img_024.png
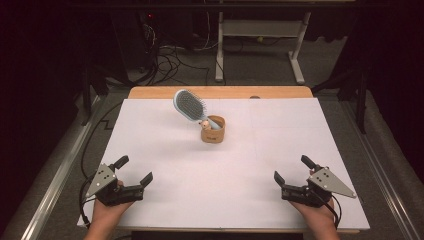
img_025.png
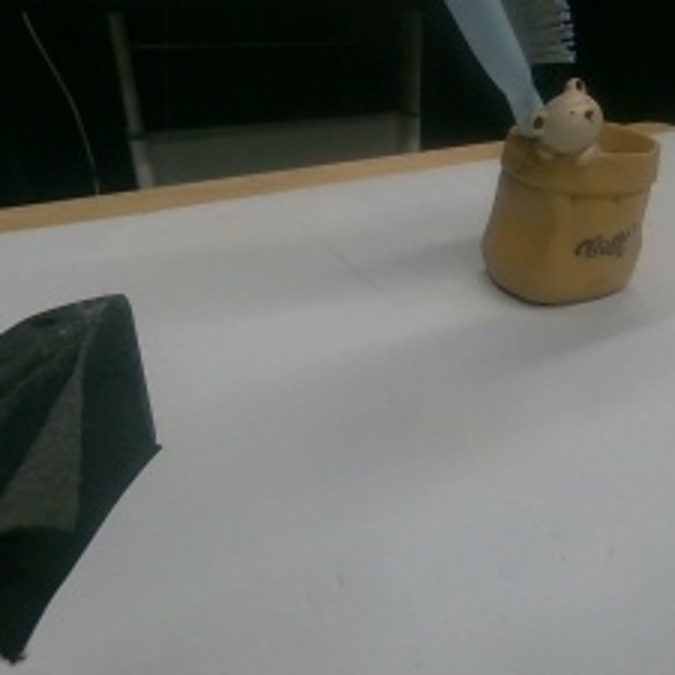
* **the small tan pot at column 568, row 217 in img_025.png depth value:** 46 cm
